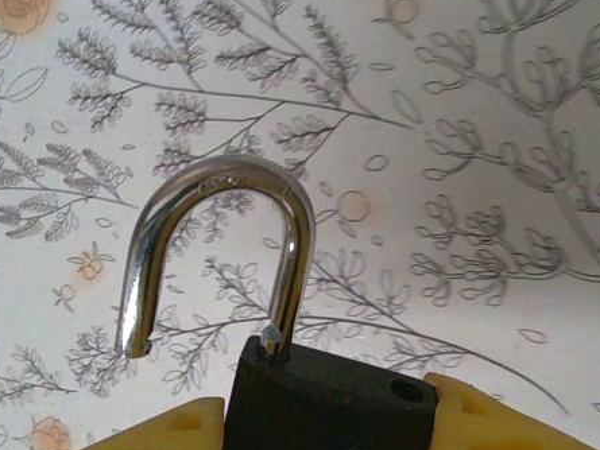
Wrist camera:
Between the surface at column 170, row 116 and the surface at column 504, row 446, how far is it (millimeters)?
135 millimeters
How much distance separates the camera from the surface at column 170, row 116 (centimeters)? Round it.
17 centimeters
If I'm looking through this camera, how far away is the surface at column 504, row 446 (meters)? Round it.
0.07 meters
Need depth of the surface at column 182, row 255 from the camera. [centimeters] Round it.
17 centimeters
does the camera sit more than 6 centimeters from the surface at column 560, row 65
Yep
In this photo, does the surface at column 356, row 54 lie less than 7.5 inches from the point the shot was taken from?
Yep
